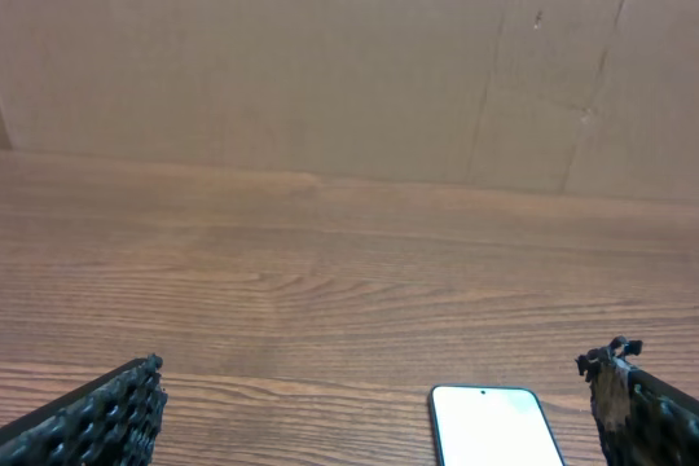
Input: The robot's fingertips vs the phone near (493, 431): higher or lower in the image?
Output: The robot's fingertips are higher in the image.
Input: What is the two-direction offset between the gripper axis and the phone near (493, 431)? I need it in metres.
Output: You'd move 0.084 meters to the right and 0.158 meters down.
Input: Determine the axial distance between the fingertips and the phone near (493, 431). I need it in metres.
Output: Still 0.114 meters.
